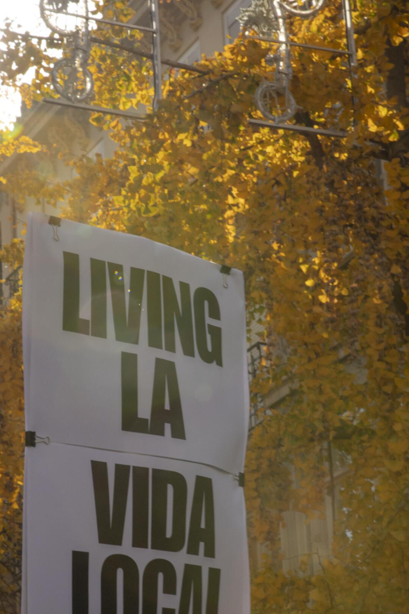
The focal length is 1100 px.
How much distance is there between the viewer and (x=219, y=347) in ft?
15.2

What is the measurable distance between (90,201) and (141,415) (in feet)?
29.0

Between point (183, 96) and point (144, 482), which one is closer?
point (144, 482)

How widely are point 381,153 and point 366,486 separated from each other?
3.11 m

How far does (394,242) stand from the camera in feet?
29.3

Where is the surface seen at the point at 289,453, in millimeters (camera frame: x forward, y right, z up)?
(10385, 797, -1381)

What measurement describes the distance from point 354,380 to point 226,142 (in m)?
2.72

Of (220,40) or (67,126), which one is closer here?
(220,40)

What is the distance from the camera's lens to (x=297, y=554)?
15825 mm

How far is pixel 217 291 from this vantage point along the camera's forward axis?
187 inches

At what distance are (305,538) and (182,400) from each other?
39.2ft

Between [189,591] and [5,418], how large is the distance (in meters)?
8.76

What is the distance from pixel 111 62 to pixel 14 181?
2803 mm

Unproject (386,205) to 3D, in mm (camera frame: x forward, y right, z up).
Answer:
(10043, 1646, 914)

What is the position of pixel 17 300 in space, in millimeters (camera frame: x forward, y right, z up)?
(14297, -2443, 91)

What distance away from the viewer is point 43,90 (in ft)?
30.8

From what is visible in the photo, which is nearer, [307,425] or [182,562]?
[182,562]

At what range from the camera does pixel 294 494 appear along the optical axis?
33.8 feet

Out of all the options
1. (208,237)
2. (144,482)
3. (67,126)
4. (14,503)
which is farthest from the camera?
(67,126)

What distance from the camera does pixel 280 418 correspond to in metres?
9.94

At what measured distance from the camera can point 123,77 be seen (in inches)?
413

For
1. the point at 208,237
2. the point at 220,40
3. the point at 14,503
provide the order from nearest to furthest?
the point at 208,237
the point at 14,503
the point at 220,40

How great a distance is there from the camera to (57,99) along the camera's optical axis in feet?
27.3
